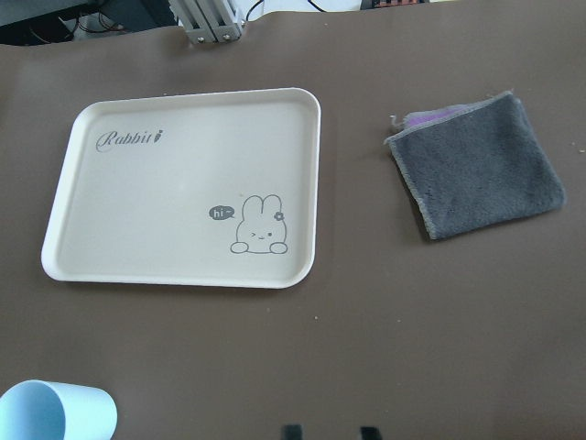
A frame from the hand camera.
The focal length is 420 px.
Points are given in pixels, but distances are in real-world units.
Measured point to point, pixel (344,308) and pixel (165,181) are 24.4 cm apart.
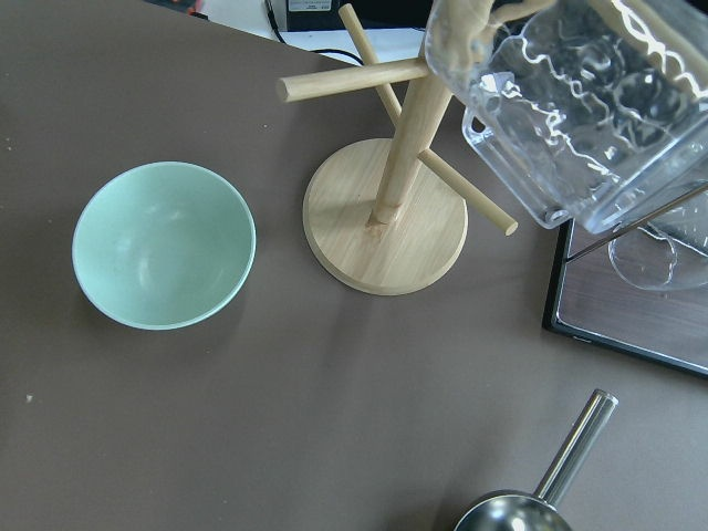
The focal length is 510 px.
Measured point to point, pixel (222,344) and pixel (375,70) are 27.1 cm apart.
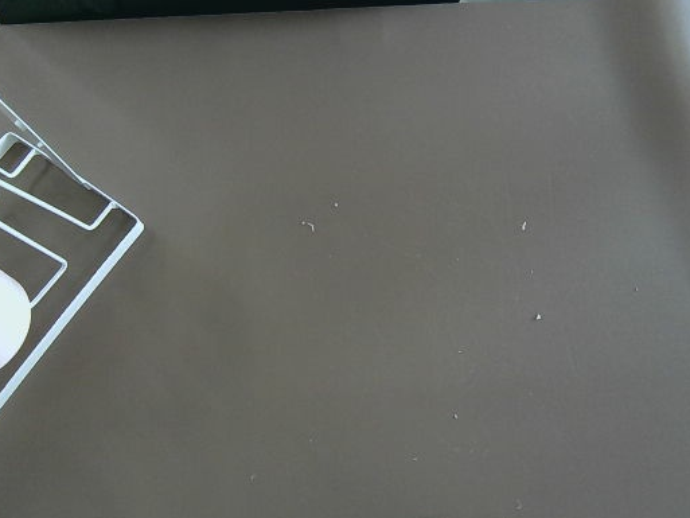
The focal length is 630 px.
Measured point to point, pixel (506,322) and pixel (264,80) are 27.2 cm apart.
